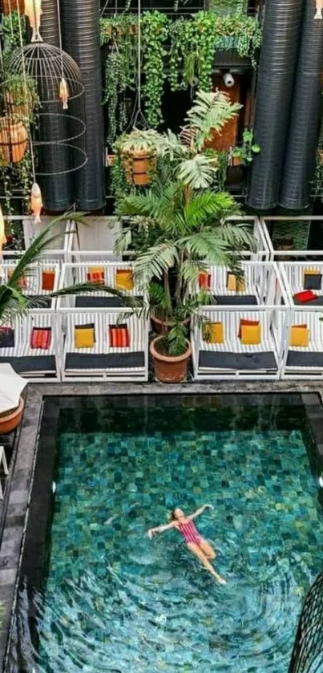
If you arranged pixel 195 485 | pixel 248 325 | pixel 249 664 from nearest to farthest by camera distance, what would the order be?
1. pixel 249 664
2. pixel 195 485
3. pixel 248 325

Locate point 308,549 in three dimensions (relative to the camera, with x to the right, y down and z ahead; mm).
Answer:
(1832, 2653, 9070)

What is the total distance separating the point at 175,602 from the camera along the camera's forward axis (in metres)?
8.38

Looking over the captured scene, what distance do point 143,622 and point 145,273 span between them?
4.45 m

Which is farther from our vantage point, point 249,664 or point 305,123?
point 305,123

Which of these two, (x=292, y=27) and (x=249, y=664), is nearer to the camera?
(x=249, y=664)

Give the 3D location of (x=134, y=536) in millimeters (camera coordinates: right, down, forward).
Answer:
(-345, 2529, 9203)

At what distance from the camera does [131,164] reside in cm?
1205

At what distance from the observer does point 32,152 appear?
11219mm

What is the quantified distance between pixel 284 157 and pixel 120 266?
3.51 metres

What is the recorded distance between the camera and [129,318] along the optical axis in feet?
40.2

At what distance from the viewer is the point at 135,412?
11.3m

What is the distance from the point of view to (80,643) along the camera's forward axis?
793cm

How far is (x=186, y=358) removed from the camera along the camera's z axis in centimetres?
1155

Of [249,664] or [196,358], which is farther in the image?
[196,358]

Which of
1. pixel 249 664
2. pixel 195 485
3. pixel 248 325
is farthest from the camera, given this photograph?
pixel 248 325

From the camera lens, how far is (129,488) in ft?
32.5

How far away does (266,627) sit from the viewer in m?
8.10

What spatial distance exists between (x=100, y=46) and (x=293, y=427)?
6.87 meters

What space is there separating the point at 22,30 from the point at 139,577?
28.1 feet

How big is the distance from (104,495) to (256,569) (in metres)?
2.27

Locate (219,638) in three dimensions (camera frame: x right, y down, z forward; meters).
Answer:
(0.64, 3.33, 8.02)

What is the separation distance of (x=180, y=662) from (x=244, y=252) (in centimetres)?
728
